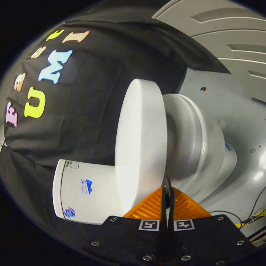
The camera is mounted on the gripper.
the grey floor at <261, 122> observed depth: 31.2 cm
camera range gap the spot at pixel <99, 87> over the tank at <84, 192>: 57.2 cm
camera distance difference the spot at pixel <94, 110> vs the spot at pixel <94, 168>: 50.4 cm
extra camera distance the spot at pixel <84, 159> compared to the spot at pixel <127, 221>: 114.0 cm
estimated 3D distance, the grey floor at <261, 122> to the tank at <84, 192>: 85.7 cm
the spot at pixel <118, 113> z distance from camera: 109.6 cm
